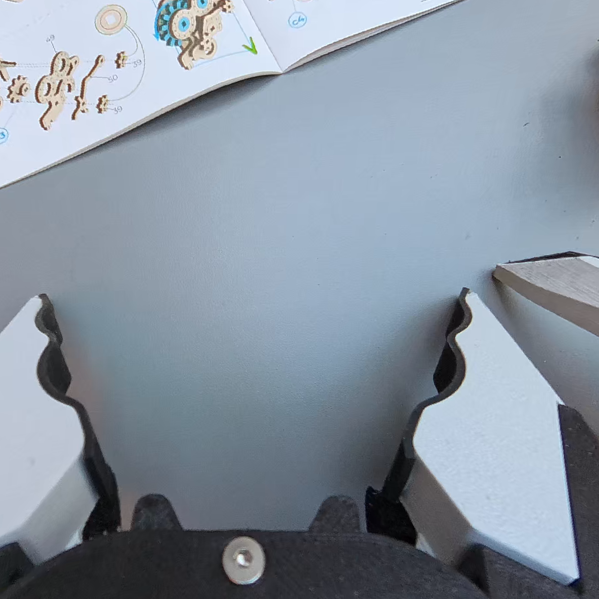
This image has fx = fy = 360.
> Given the spot at (579, 138) and the spot at (8, 182), return the one closer to the camera.
The spot at (8, 182), by the look of it.
> Tell me how far into the scene the spot at (350, 118) sits, measured from the camera.
16.3 centimetres from the camera.
> For this image, is the spot at (439, 177) less than 9.7 centimetres away from the camera? Write 1 for yes and 0 for no.
0
> Work out how far the spot at (552, 241) is from the camera's viewpoint.
Roughly 15.9 centimetres from the viewpoint.
